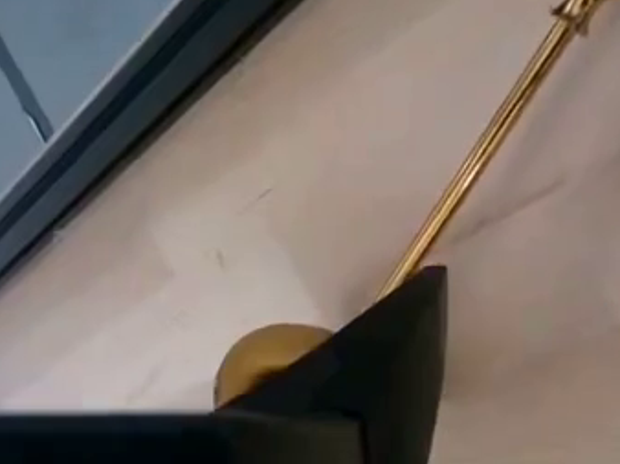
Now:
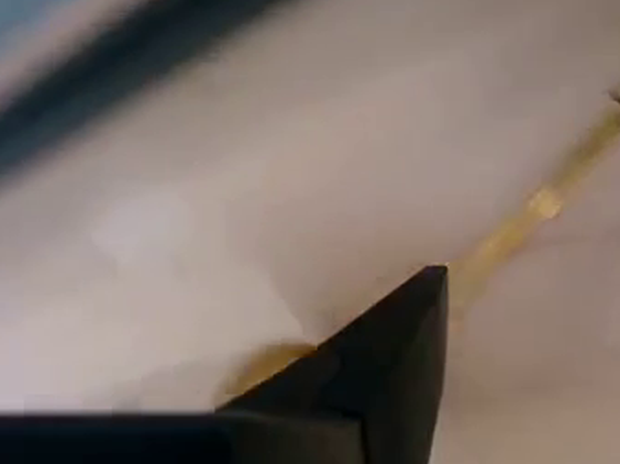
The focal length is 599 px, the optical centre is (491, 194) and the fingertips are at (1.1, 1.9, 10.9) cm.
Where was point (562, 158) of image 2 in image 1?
[519, 89]
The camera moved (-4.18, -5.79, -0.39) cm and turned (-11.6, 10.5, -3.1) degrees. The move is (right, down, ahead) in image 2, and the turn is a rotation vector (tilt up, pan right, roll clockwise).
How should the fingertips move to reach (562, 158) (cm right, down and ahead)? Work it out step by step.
Same point in image 1: (519, 89)
Lens distortion: small
Corrected for the turn = (519, 89) rotated by (11.6, -10.5, 3.1) degrees = (416, -45)
Disparity in y = -45 - 158 = -203 px
Pixels from centre = -45 - 194 = -239 px
Depth = (focal length * move down - pixels from centre * move ahead) / disparity = (599 * (-5.79) - (-239) * (-0.39)) / (-203) = (-3468.21 - 93.21) / (-203) = -3561.42 / (-203) = 17.5 cm
Right of the camera = (x - centre x) * depth / focal length = (562 - 491) * 17.5 / 599 = 2.1 cm
Down from the camera = (y - centre y) * depth / focal length = (158 - 194) * 17.5 / 599 = -1.1 cm
From the fingertips = (right, down, depth) - fingertips = (2.1, -1.1, 17.5) - (1.1, 1.9, 10.9) = (1.0, -3.0, 6.6) cm
Between the fingers? no
